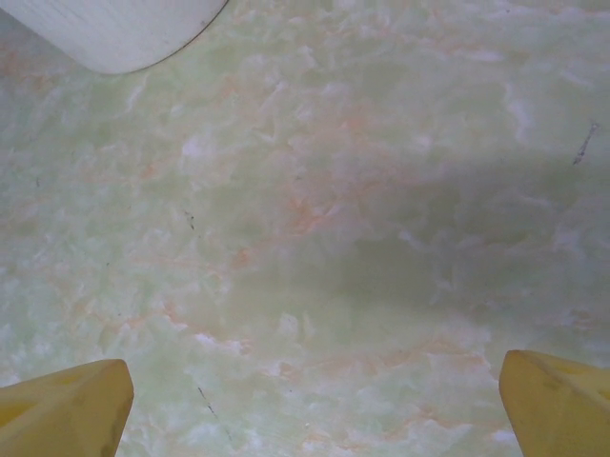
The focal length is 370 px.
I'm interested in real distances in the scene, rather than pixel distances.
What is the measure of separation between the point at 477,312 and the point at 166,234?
0.22 metres

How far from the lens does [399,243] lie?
218 mm

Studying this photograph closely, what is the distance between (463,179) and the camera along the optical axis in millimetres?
216

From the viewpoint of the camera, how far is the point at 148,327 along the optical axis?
25.8 centimetres

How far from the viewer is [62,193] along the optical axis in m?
0.33

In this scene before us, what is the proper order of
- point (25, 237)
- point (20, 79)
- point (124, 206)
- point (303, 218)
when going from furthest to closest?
1. point (20, 79)
2. point (25, 237)
3. point (124, 206)
4. point (303, 218)

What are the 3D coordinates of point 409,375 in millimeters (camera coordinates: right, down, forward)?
(53, 77, 194)

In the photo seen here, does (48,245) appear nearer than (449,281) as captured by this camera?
No

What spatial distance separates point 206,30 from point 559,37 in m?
0.28

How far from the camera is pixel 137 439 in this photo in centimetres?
23.4

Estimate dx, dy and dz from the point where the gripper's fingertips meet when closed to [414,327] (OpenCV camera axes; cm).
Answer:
(5.6, 1.7, 10.8)

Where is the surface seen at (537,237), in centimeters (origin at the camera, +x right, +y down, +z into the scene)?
(12.1, 0.4, 19.4)

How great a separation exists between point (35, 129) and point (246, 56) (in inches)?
9.46

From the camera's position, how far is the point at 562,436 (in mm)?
71

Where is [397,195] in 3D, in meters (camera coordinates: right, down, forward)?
(0.055, -0.020, 0.227)

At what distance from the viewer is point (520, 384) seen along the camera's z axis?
0.08 meters

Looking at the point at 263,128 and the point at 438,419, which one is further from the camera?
the point at 263,128

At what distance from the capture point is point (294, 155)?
26.1 cm

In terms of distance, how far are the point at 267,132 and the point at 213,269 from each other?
107 millimetres

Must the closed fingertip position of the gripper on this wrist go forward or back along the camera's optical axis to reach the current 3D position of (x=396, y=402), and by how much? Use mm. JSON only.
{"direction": "forward", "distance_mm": 99}

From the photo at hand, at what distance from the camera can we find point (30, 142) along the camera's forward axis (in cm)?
37.1

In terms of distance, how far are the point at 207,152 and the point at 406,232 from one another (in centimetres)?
16.5

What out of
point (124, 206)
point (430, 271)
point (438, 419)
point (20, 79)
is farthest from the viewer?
point (20, 79)

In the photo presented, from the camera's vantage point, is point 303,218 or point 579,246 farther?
point 303,218

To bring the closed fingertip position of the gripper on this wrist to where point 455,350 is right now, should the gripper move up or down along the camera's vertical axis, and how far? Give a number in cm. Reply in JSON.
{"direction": "down", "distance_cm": 2.7}

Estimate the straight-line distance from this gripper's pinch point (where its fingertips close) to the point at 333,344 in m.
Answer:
0.12

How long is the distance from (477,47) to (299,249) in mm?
175
